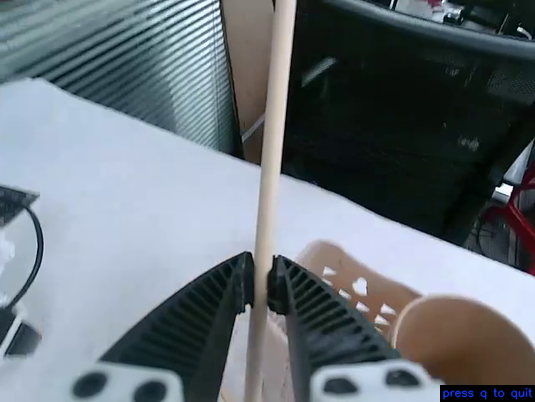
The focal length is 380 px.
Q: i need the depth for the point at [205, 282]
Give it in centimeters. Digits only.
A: 11.4
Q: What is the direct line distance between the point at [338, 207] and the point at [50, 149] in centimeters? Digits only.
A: 39.7
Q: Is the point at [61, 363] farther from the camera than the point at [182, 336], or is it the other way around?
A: point at [61, 363]
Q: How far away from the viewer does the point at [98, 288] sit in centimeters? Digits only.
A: 39.3
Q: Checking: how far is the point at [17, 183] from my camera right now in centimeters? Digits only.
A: 47.5
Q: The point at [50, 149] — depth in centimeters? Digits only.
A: 51.8
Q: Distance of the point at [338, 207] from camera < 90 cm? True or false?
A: true
